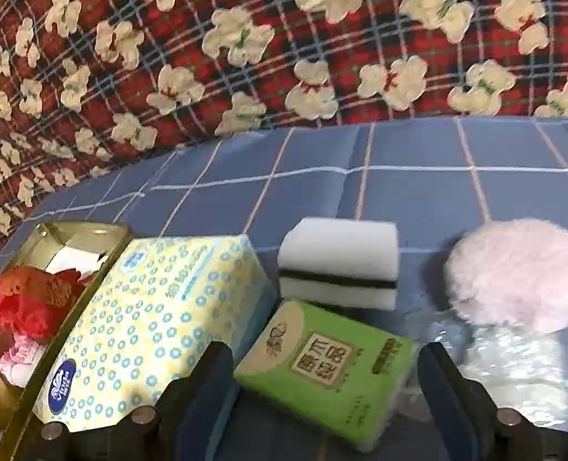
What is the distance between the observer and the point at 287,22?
0.291 metres

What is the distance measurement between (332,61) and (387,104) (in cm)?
7.6

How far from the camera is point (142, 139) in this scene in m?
0.429

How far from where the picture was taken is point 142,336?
0.134 meters

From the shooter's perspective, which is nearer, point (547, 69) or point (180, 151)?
point (547, 69)

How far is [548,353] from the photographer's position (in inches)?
4.27

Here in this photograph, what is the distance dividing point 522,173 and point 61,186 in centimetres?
72.9

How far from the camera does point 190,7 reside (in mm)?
285

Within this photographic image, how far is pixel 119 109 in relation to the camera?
0.392 m

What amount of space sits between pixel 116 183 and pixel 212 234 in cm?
25.5

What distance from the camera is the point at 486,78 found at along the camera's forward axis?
0.284m

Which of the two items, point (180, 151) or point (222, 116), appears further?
point (180, 151)

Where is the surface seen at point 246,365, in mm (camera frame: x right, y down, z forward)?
(-18, 60, 143)

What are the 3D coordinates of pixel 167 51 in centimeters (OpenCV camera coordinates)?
(-13.4, -20.0, 32.6)

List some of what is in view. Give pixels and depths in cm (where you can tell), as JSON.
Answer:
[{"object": "pink fluffy puff", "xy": [513, 276], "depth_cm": 11.8}, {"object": "tray", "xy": [16, 392]}, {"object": "clear plastic bag", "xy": [520, 365]}, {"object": "green tissue packet", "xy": [326, 375], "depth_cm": 12.8}, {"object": "white sponge", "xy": [339, 265], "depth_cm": 15.6}, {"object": "blue checked table cloth", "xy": [541, 188], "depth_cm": 20.4}]

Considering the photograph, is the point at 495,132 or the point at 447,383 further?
the point at 495,132

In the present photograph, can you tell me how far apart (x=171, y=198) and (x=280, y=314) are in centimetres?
23.1

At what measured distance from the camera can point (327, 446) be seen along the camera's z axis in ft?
0.416
